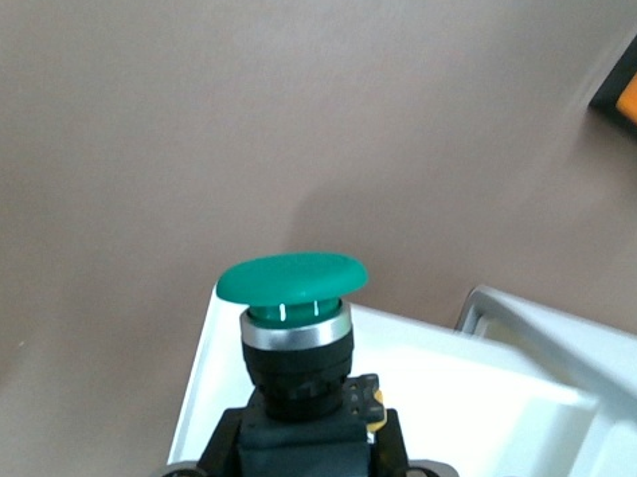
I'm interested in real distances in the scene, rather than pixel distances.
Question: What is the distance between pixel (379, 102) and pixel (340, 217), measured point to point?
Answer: around 3.0 in

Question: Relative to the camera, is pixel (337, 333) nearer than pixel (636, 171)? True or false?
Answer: true

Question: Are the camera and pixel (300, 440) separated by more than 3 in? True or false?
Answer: true

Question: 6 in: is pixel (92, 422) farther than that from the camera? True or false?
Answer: true

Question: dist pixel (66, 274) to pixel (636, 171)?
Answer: around 14.8 in

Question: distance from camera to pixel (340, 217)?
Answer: around 13.2 in

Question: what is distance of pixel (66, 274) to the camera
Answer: around 13.2 in

